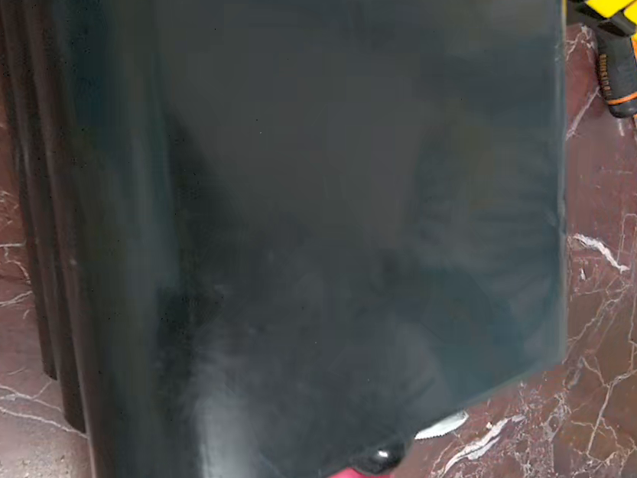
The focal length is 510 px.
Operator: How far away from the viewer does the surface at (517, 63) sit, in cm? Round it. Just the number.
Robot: 18
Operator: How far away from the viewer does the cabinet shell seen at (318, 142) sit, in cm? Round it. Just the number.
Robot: 14
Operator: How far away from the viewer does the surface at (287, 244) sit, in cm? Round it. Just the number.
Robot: 13
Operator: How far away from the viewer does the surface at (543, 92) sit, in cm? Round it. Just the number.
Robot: 19
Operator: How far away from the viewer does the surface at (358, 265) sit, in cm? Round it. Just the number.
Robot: 15
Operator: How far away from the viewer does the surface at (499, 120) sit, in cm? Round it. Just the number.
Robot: 18
